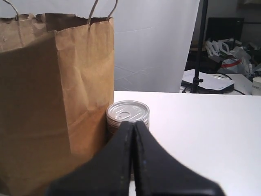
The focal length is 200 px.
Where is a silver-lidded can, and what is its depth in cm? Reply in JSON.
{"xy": [127, 111], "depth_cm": 35.0}
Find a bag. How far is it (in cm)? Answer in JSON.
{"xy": [53, 102], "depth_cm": 24.6}
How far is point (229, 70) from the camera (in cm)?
274.0
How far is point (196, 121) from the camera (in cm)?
53.7
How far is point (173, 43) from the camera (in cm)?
98.5
